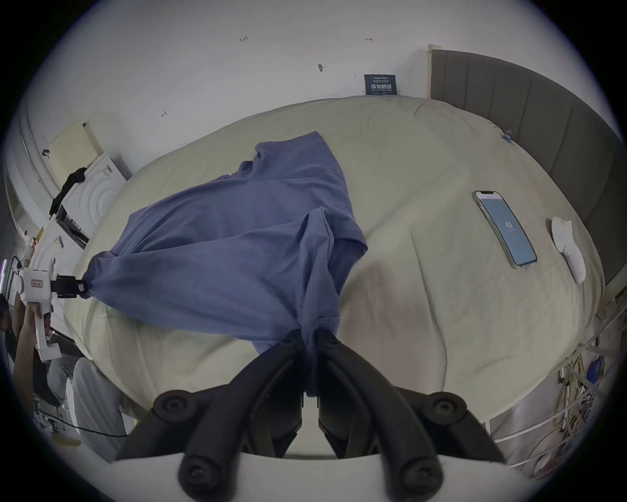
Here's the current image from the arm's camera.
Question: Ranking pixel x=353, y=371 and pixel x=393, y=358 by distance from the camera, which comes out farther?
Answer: Pixel x=393, y=358.

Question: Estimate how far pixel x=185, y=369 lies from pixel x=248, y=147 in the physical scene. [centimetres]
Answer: ~51.1 centimeters.

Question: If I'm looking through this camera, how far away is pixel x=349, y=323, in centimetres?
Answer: ~16.1 centimeters.

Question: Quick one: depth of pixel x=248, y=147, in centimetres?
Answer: ~43.8 centimeters.

